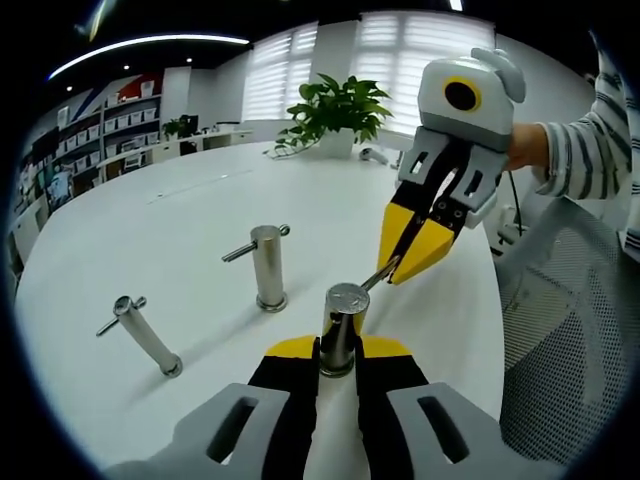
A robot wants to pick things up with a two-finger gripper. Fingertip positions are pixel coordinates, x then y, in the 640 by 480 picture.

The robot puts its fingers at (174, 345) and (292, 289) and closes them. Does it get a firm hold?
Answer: No

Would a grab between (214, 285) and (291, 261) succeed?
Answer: Yes

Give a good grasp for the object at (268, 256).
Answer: [[203, 279], [310, 261]]

